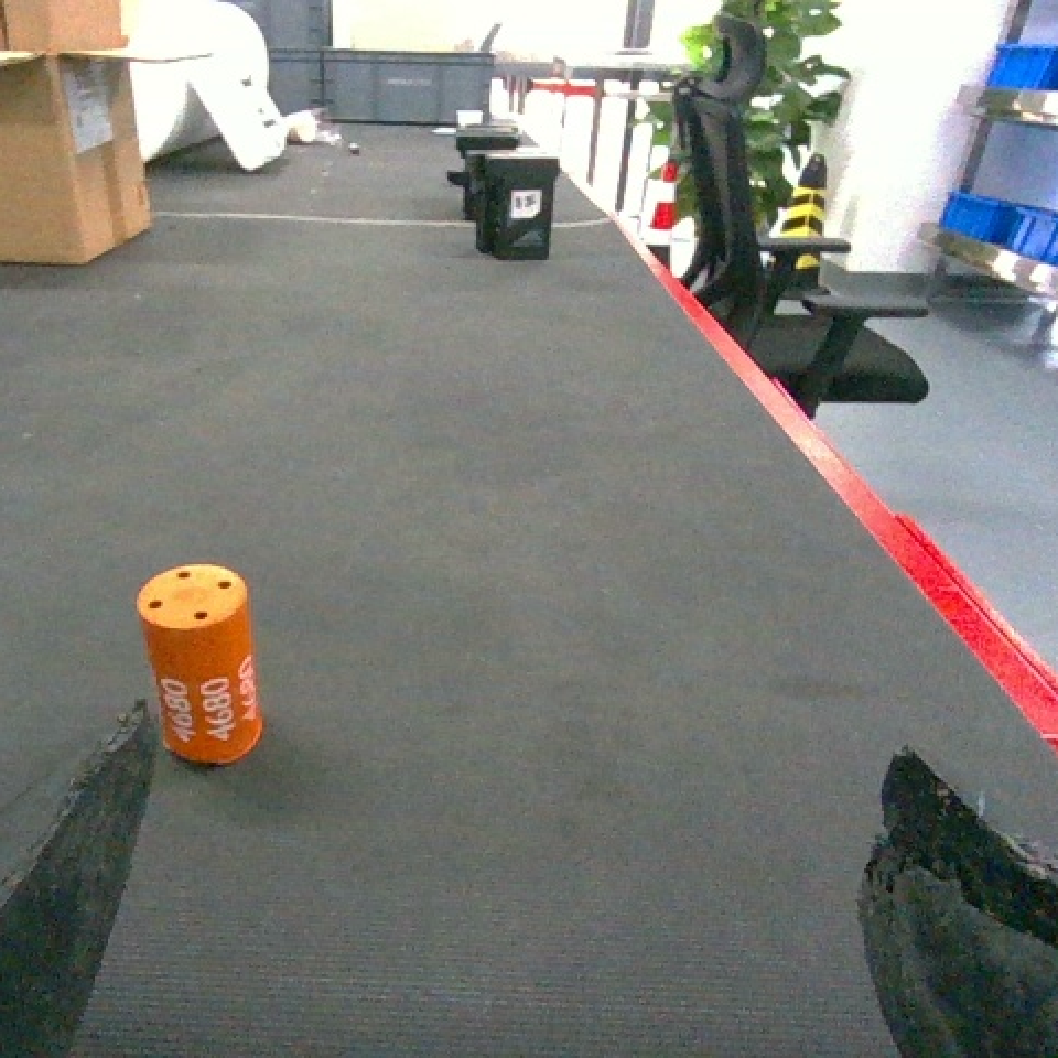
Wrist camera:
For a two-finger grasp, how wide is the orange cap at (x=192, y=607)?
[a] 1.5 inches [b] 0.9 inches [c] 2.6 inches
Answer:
[a]
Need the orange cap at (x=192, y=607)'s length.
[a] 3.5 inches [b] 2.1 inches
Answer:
[a]
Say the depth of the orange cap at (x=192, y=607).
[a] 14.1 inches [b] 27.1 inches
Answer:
[a]
